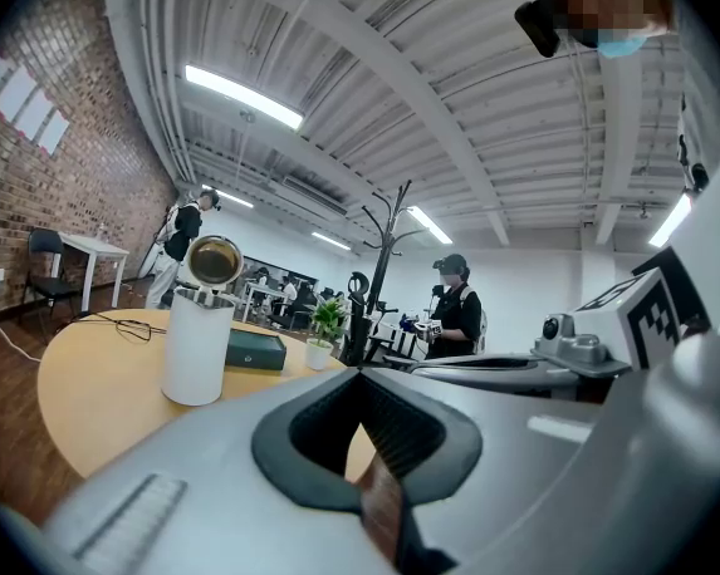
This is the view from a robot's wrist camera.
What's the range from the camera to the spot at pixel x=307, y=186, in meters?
3.09
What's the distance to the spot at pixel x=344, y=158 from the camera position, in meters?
2.40
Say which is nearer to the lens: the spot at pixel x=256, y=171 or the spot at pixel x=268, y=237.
spot at pixel x=256, y=171
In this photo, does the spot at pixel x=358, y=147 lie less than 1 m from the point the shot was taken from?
no
